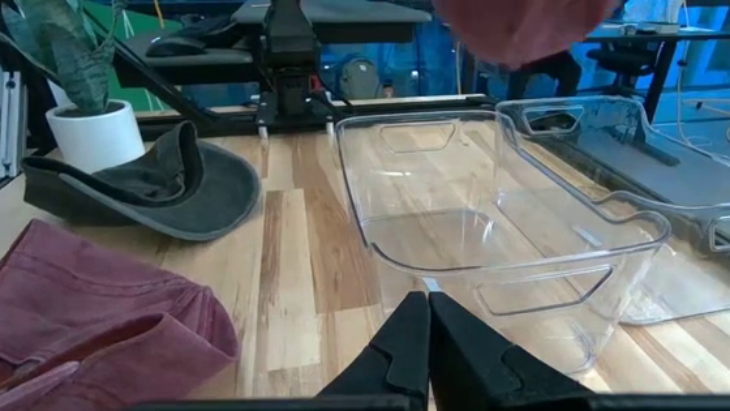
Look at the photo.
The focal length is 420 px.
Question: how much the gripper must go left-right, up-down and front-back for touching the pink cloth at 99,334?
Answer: 17.4 centimeters to the left; 7.9 centimeters down; 10.4 centimeters forward

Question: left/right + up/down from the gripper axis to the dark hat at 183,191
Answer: 24.2 centimeters to the left; 6.2 centimeters down

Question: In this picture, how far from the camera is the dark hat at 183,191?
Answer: Approximately 46.8 centimeters

